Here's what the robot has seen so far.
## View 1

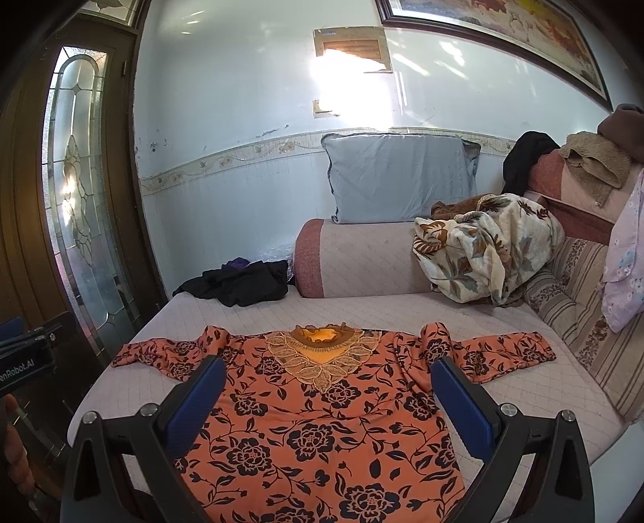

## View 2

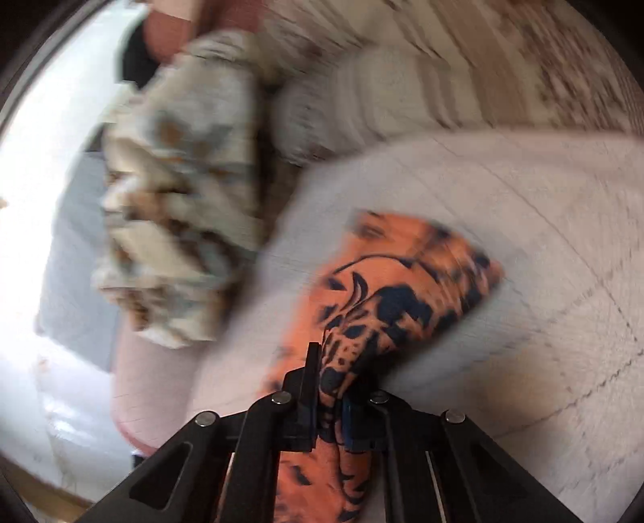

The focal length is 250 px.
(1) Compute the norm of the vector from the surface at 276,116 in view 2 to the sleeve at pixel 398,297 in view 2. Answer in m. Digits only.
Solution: 0.258
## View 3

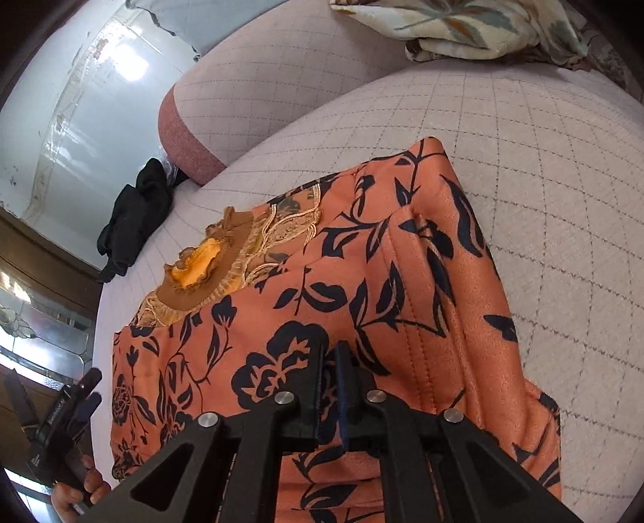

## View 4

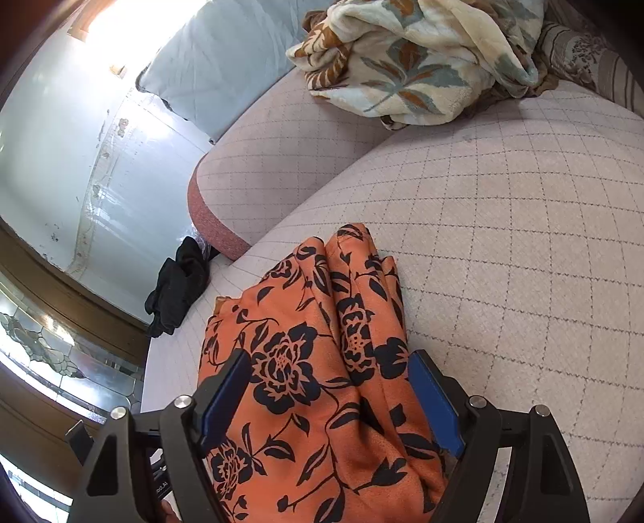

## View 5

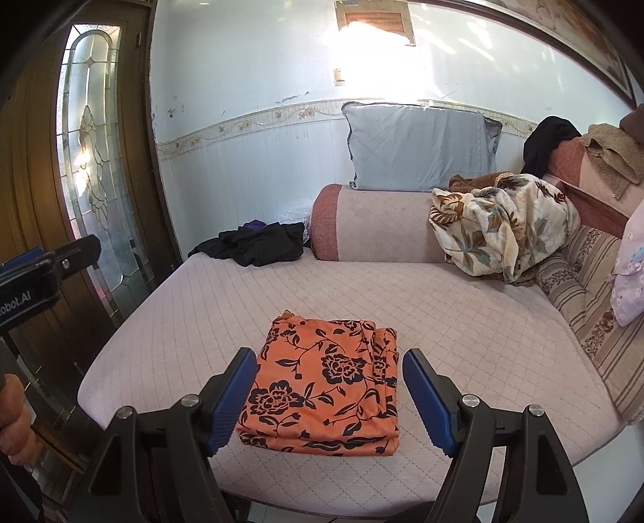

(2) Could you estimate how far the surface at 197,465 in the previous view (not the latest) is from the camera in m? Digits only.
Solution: 0.044
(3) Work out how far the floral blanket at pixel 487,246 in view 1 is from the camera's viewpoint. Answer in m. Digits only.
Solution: 0.579
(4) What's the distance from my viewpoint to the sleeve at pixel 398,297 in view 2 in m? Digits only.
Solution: 0.090
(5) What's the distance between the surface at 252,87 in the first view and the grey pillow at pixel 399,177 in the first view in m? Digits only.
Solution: 0.784
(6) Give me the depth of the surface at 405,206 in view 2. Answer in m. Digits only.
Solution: 0.131
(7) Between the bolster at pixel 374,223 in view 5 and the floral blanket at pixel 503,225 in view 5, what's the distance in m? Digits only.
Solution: 0.419
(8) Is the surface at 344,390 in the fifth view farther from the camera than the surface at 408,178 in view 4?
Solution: Yes
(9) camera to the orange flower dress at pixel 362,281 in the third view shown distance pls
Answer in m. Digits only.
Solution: 0.107
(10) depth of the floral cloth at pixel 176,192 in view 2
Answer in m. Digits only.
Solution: 0.179
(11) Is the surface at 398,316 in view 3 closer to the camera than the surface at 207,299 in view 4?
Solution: Yes
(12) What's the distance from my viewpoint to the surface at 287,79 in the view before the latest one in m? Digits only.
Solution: 0.365
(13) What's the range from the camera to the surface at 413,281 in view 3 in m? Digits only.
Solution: 0.089
